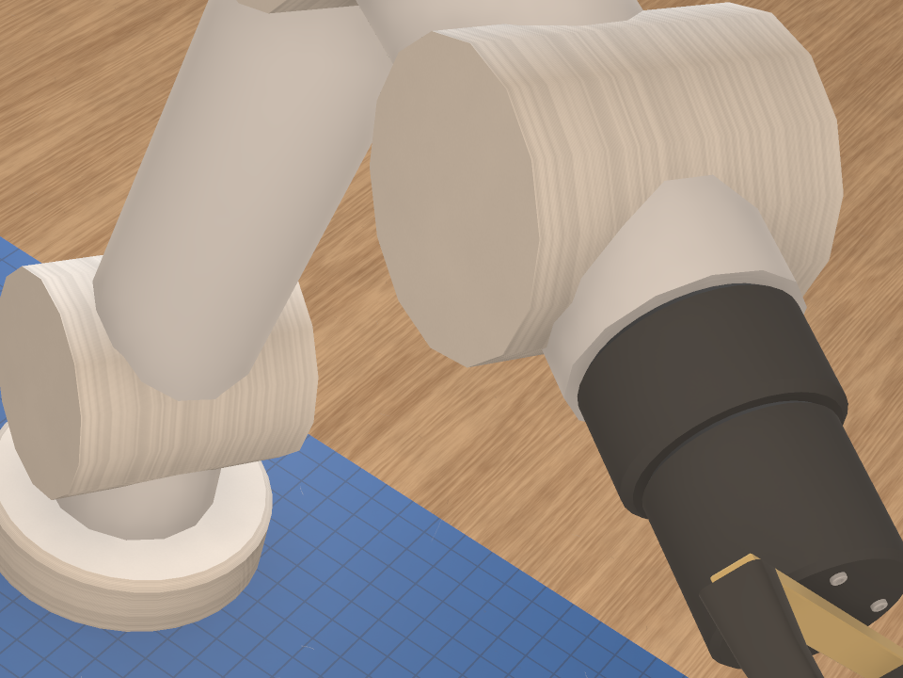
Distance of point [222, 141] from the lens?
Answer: 0.912 m.
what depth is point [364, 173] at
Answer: 2.794 m.
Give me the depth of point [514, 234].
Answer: 0.719 m.
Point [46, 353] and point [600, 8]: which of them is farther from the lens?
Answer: Point [46, 353].
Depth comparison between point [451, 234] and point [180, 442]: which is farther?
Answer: Point [180, 442].
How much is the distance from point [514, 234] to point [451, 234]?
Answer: 0.039 m.
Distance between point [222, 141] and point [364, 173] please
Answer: 1.886 m.
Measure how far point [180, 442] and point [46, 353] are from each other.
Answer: 0.070 m.
